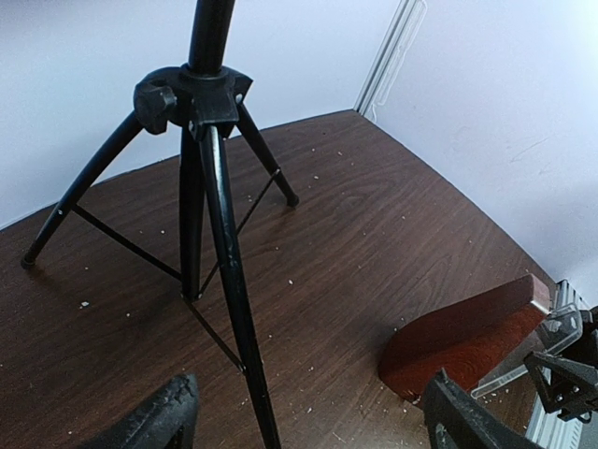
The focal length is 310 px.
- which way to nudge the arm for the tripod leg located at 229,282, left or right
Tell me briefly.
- Relative to my fingers, the tripod leg located at 229,282 is on my left.
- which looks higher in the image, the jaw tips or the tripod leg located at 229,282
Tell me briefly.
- In the image, the tripod leg located at 229,282 appears higher than the jaw tips.
